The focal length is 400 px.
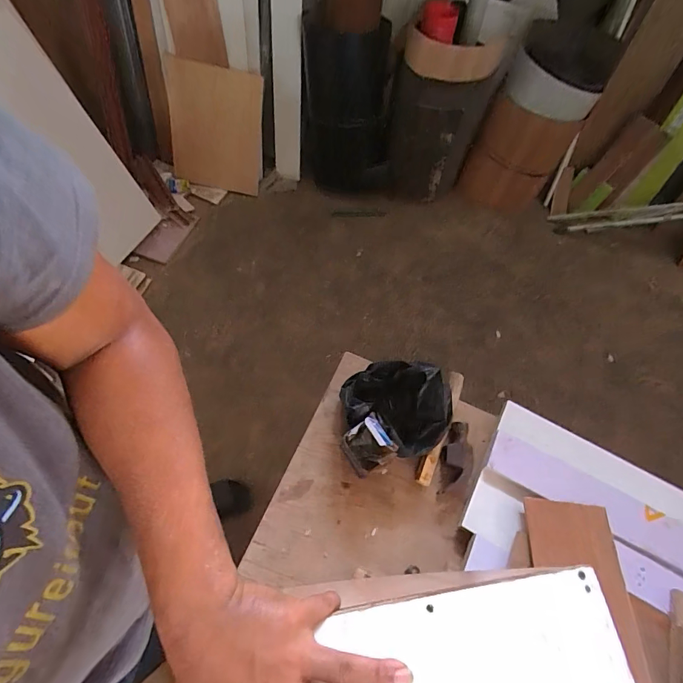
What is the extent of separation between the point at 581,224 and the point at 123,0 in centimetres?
218.4

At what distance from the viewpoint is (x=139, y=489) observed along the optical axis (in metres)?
0.300

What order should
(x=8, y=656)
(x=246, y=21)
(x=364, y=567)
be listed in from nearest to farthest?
(x=8, y=656), (x=364, y=567), (x=246, y=21)

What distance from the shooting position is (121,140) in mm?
1767

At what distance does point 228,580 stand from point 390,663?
142 millimetres

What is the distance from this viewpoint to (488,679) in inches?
12.69

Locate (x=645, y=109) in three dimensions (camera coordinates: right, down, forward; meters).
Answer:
(1.316, -1.002, 1.714)

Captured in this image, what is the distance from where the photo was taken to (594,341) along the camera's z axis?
5.782 feet

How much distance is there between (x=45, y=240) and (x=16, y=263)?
0.025 metres

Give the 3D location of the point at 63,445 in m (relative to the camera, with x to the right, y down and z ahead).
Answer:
(-0.201, 0.076, 0.288)

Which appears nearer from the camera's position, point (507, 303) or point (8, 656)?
point (8, 656)

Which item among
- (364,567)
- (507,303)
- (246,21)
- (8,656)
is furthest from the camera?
(507,303)

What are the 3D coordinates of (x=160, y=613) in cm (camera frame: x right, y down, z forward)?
(-12.8, 19.3, 28.2)

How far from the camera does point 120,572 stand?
1.199ft

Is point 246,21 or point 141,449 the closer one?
point 141,449

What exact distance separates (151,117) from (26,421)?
2.070 metres

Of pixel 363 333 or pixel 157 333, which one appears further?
pixel 363 333

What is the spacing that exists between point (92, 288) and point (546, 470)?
27.37 inches

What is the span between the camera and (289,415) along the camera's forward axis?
155.7 centimetres

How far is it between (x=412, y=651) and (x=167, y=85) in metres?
2.088

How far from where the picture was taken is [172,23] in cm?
148.6

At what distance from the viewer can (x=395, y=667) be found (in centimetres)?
30.8

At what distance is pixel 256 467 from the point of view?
5.043 feet
